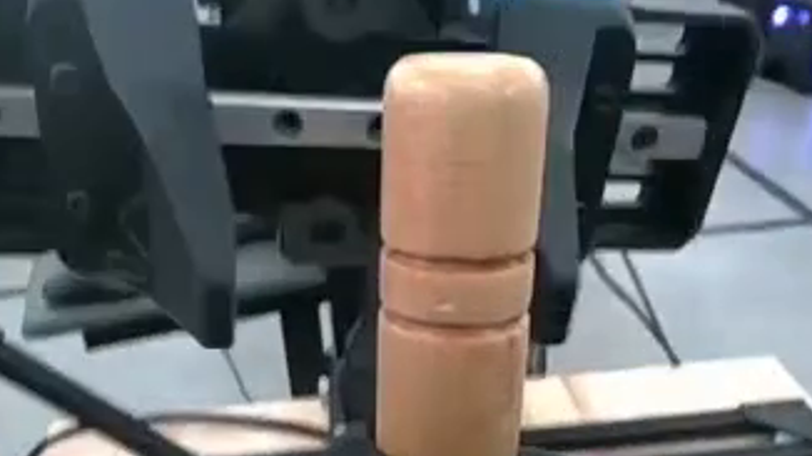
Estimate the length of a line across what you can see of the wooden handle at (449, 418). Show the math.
Physical size ≈ 1.6 cm
Edge pixels: (379, 416), (518, 420)
Size in the image = √((518 − 379)² + (420 − 416)²) = 139 px
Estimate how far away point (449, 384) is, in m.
0.089
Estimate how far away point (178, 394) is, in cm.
226.2
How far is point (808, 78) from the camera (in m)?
4.658
